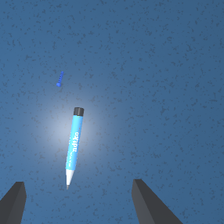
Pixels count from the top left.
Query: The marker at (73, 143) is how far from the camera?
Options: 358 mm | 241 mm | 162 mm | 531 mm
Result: 241 mm
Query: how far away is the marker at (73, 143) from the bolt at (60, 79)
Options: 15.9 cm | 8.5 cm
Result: 8.5 cm
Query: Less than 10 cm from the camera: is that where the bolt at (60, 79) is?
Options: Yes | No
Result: No
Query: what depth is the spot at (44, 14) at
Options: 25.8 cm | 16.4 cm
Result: 25.8 cm
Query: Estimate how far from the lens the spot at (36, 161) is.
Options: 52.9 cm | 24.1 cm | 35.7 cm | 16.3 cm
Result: 24.1 cm
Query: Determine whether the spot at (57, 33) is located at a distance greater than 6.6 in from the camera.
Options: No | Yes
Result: Yes
